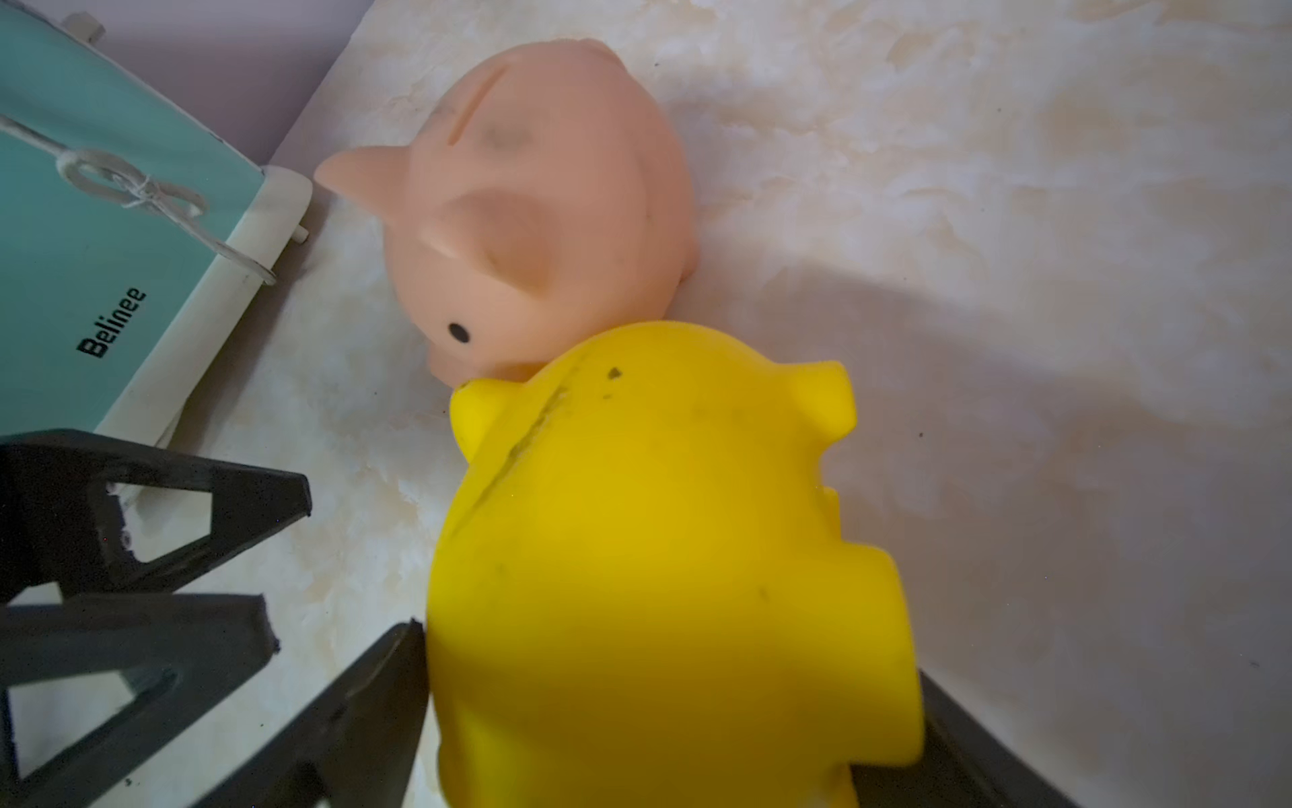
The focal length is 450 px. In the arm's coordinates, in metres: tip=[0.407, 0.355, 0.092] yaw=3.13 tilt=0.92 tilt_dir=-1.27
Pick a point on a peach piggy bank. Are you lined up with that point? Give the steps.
Peach piggy bank: pixel (531, 203)
Going straight down, the gripper lands at: (714, 625)
Gap right in the picture ≈ -0.026 m
Gap up in the picture ≈ 0.108 m
Picture right, in the arm's axes = (cos(yaw), sin(yaw)) = (cos(3.13), sin(3.13)) = (-1.000, 0.012)
Picture up, in the arm's axes = (-sin(yaw), cos(yaw)) = (-0.012, -1.000)
Move = gap right · picture right + gap up · picture up = -0.026 · (-1.000, 0.012) + 0.108 · (-0.012, -1.000) = (0.025, -0.108) m
Target = tip + move = (0.407, 0.355) + (0.025, -0.108) = (0.432, 0.247) m
Length of the move = √(0.025² + (-0.108)²) = 0.111 m
Lined up (within 0.02 m)? 0.111 ≥ 0.02, so no
